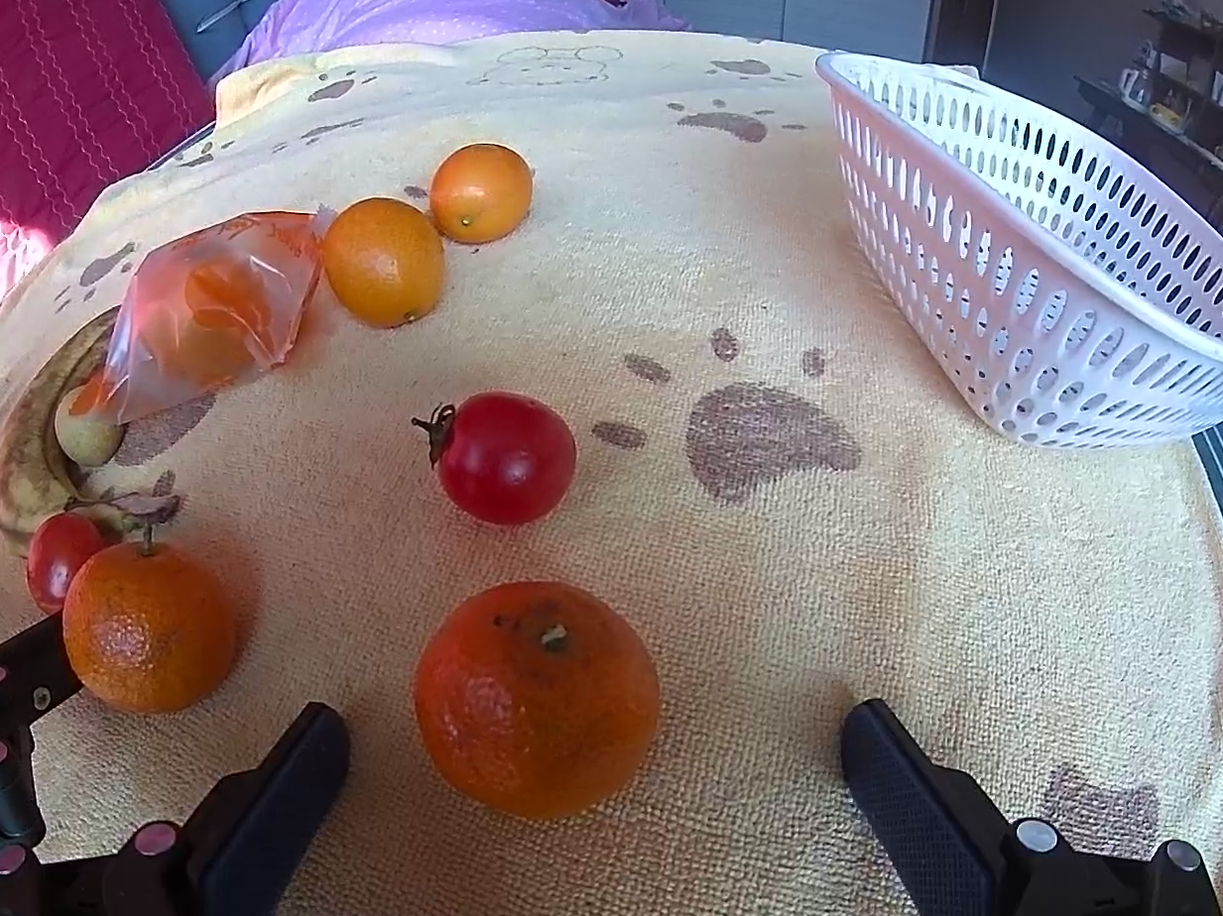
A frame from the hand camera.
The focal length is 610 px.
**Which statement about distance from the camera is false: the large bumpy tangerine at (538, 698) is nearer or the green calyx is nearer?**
the green calyx is nearer

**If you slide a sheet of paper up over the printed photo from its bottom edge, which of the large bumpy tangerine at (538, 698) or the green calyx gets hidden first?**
the large bumpy tangerine

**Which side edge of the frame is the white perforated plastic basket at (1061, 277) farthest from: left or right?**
left

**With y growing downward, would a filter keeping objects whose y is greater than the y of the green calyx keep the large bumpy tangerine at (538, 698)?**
yes

